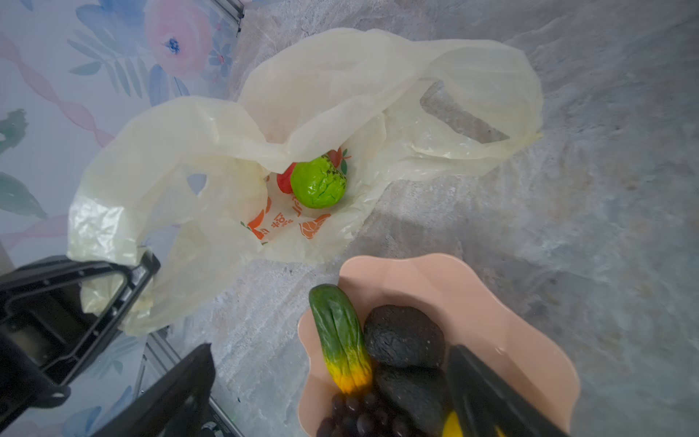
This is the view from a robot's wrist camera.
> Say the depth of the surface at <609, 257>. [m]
0.210
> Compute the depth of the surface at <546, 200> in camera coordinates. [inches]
9.2
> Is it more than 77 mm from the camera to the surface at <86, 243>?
yes
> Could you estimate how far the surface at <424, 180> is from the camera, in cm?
29.6
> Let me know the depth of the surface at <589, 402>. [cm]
20.8
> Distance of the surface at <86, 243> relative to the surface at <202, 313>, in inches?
16.4
